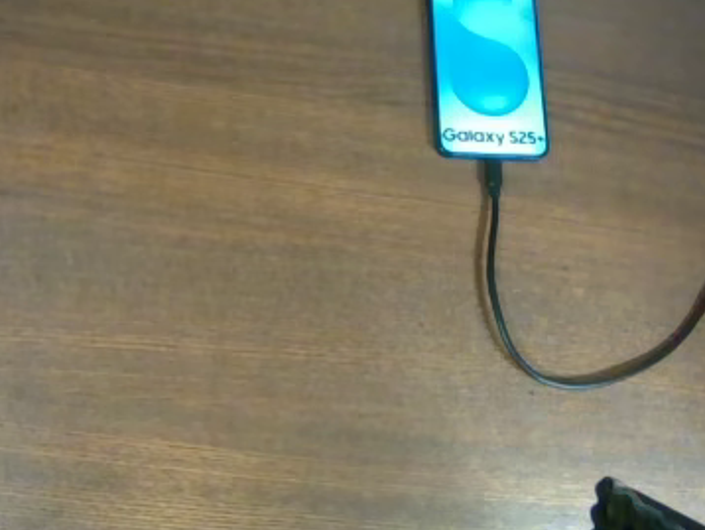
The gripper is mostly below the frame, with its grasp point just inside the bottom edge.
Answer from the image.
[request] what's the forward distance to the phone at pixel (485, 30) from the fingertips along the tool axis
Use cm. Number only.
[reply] 39.4
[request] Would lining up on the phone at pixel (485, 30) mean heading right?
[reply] yes
